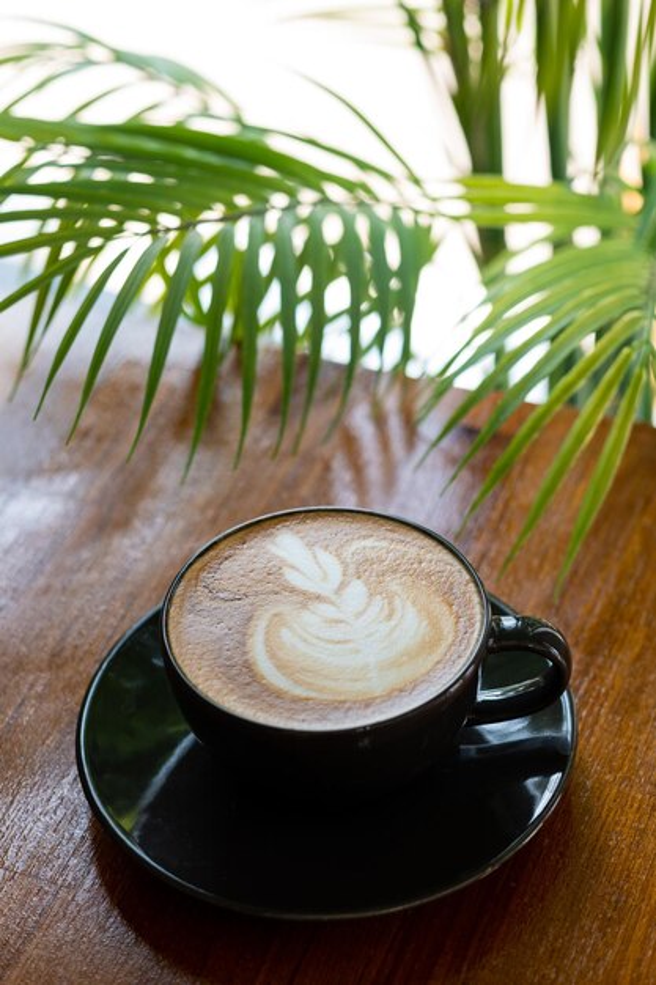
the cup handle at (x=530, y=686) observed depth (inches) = 22
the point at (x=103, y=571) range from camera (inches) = 26
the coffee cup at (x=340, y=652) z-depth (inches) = 21
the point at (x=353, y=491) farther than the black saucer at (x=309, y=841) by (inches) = 7
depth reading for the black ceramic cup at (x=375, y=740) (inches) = 20
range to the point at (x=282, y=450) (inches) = 29
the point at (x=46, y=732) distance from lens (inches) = 24
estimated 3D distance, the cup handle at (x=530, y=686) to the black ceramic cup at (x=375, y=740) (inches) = 3
